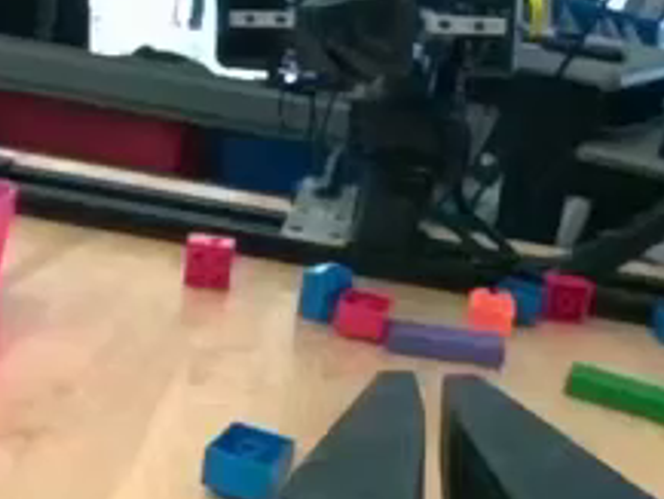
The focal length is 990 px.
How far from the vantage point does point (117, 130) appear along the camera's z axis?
2723 mm

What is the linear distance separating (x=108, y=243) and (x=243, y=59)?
199 mm

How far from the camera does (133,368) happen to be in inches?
21.47

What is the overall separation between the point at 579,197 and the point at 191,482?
0.790m

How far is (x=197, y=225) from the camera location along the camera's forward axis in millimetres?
763

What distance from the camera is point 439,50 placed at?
0.646 meters

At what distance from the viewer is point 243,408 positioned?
0.522 m

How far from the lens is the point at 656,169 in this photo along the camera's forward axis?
106.8 cm

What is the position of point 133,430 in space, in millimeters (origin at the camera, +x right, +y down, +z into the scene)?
(-97, 88, 484)

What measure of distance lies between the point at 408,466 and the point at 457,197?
702mm

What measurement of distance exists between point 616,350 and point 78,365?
14.41 inches

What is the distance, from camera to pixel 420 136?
2.364ft

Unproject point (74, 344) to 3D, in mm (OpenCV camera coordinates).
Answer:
(-146, 54, 563)

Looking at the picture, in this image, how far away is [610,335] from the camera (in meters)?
0.717

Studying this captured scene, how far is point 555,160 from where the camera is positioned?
1.151 meters

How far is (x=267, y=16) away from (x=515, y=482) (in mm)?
558

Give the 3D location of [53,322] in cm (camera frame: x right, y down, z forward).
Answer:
(-16.5, 4.3, 58.5)
